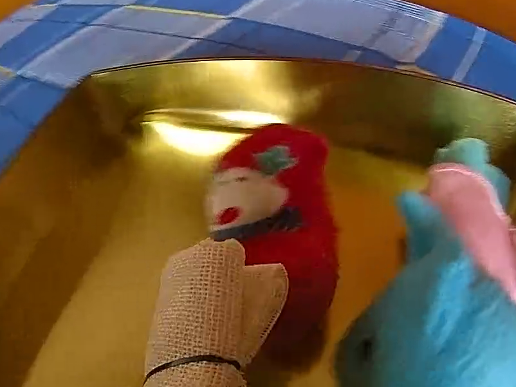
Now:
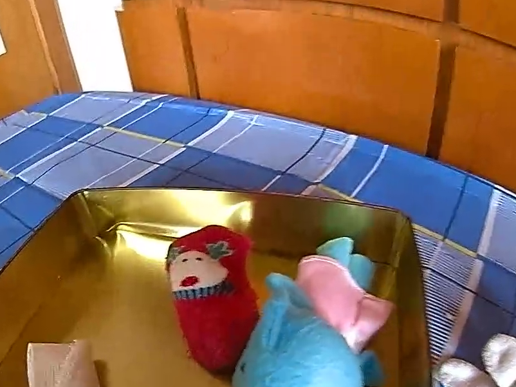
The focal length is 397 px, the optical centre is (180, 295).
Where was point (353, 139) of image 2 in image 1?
[441, 17]
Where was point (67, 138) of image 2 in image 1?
[81, 23]
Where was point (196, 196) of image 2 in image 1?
[251, 69]
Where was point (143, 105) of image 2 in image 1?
out of view
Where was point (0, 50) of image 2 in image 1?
out of view
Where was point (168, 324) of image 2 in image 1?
hidden
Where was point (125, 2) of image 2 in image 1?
out of view
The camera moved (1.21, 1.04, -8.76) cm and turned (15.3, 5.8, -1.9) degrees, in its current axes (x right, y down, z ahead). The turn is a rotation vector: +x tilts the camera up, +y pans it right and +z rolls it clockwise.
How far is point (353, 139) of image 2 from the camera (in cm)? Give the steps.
Same point in image 1: (441, 17)
Lens distortion: too large to triangulate
Estimated depth ≈ 38.7 cm
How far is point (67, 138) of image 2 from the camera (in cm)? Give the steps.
Same point in image 1: (81, 23)
Lens distortion: too large to triangulate
Estimated depth ≈ 53.8 cm
